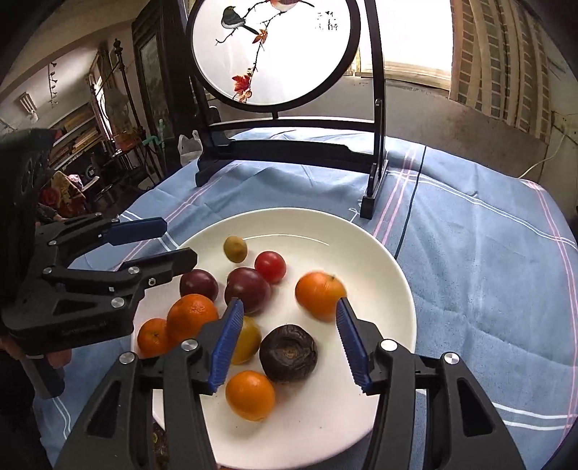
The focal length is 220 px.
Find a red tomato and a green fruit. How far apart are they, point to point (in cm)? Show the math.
Red tomato: pixel (269, 266), depth: about 20.4 cm
Green fruit: pixel (235, 249), depth: about 22.2 cm
Gap across the image: about 4.0 cm
Depth gap = 22.2 - 20.4 = 1.8 cm
Total distance = sqrt(gap across the image^2 + depth gap^2) = sqrt(4.0^2 + 1.8^2) = 4.4 cm
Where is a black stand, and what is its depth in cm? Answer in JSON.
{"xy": [289, 144], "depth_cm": 34.6}
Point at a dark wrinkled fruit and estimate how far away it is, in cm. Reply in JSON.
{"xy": [288, 353], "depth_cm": 14.5}
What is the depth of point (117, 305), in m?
0.076
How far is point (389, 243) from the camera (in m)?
0.244
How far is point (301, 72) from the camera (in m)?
0.249
